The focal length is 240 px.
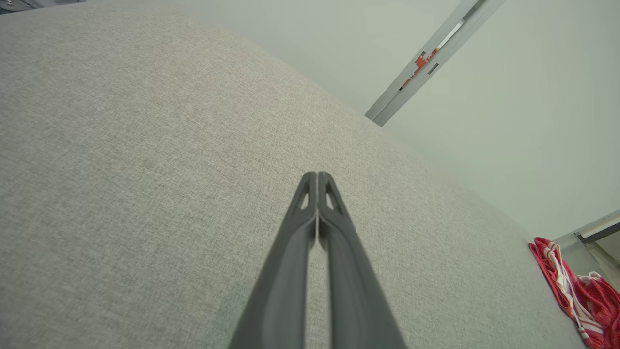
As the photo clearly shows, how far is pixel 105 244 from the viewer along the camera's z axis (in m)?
0.131

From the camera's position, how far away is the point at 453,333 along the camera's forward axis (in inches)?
8.65

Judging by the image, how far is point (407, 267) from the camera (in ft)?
0.779

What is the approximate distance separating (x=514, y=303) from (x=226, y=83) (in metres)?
0.468

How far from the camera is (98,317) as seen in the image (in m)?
0.114

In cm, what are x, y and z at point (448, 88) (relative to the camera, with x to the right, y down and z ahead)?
(40.6, -23.0, 68.9)

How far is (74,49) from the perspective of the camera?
19.8cm

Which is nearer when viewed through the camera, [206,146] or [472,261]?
[206,146]

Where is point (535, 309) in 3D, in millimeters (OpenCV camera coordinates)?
(330, 212, 326)

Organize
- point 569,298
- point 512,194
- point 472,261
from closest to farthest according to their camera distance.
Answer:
point 472,261, point 569,298, point 512,194

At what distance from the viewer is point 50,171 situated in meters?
0.135

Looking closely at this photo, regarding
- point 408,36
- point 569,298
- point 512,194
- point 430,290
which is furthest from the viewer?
point 512,194

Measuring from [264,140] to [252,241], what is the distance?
0.354 feet

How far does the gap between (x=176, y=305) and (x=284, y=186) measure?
0.119m

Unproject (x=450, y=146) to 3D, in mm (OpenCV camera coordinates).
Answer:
(476, -67, 800)

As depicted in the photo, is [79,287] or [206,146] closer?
[79,287]

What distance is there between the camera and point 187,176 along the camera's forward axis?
17.8cm

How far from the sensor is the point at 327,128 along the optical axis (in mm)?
328

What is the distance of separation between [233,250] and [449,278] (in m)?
0.241

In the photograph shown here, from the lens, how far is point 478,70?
647 millimetres

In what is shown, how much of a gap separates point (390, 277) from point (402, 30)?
2.091 ft

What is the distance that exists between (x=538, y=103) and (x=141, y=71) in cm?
95.2

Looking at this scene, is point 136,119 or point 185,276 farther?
point 136,119
